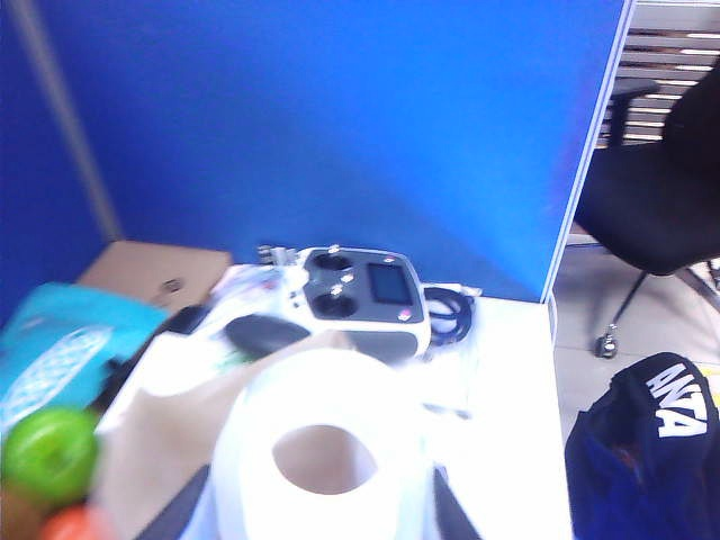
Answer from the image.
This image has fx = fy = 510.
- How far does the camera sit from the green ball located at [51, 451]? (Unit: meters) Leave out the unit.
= 0.394
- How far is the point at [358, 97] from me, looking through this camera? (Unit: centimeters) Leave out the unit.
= 53.0
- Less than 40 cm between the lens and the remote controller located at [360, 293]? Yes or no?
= No
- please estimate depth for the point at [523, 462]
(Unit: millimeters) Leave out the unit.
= 484
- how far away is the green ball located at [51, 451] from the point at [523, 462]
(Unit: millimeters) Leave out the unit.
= 403
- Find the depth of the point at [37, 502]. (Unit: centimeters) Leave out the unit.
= 37.4
